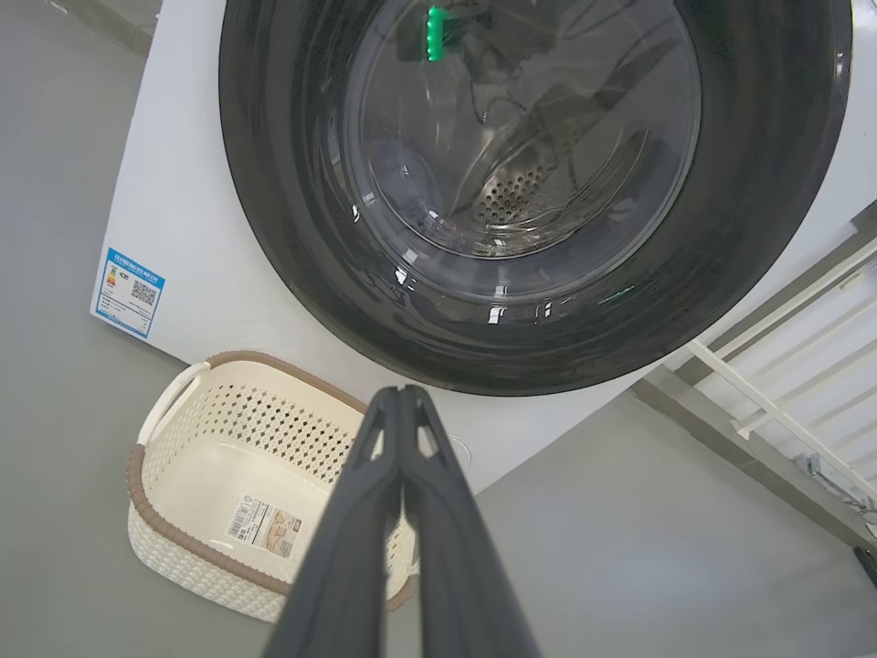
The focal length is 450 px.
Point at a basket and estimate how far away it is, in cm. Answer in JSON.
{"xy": [250, 428], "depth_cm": 52.4}
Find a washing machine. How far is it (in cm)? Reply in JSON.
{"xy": [461, 195], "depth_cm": 41.2}
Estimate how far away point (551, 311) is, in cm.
43.0
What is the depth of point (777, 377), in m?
1.254
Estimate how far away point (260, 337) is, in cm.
50.4
